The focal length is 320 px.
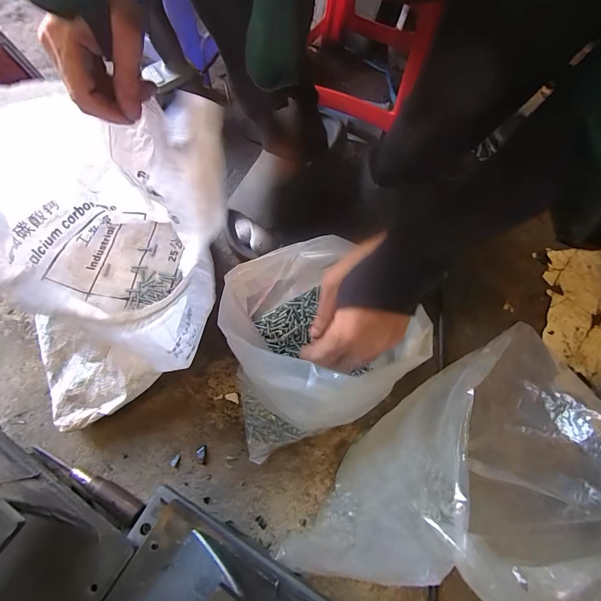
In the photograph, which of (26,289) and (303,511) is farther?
(26,289)

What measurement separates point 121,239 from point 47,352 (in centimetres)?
20.0

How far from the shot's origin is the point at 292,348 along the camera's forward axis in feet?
1.342

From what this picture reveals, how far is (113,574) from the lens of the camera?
0.274 meters

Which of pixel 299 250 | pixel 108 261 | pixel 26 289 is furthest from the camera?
pixel 108 261

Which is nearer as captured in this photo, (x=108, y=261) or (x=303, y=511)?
(x=303, y=511)

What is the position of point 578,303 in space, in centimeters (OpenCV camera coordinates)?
(42.5, 0.5, 48.6)

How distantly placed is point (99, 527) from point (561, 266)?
0.689m

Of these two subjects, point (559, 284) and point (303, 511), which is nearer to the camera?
point (303, 511)

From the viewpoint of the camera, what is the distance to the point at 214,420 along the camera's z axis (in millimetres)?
403

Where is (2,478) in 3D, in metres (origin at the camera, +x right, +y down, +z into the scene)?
(-0.251, 0.150, 0.269)

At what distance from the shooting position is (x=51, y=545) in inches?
10.04

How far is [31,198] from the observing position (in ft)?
1.336

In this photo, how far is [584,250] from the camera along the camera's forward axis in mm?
528

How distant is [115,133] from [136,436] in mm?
357

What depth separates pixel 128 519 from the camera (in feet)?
1.105

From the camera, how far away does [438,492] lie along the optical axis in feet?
0.587

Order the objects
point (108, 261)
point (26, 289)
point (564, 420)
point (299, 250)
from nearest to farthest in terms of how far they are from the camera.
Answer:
point (564, 420), point (299, 250), point (26, 289), point (108, 261)

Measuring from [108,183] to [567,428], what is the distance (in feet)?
1.842

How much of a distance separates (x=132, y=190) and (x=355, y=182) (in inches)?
13.58

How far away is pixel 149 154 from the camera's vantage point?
370 millimetres

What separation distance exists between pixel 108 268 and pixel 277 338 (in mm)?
283

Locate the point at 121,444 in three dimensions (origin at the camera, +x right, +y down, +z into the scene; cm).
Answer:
(-21.7, 17.4, 38.6)
